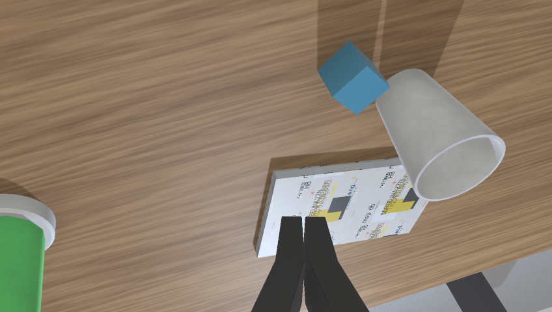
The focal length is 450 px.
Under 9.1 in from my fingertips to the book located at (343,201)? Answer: no
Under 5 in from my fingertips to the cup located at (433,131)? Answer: no
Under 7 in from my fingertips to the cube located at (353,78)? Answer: no
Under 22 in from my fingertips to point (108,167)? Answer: yes
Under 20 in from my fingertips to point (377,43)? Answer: yes
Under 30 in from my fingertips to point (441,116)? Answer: yes
